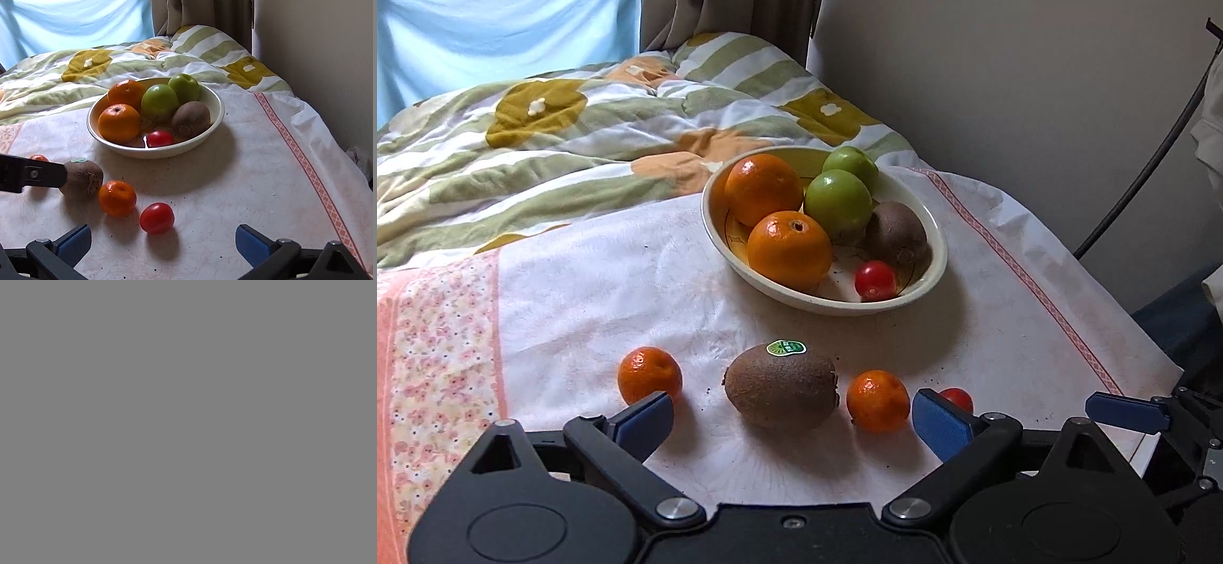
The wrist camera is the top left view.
> How wide do my fingers need to spread to hold the red tomato at x=157, y=217?
[A] 5.2 inches
[B] 2.7 inches
[C] 1.4 inches
[D] 10.2 inches
C
> Estimate the distance from the camera to the cream bowl at x=213, y=100.
[A] 44.8 inches
[B] 24.7 inches
[C] 13.6 inches
[D] 81.5 inches
C
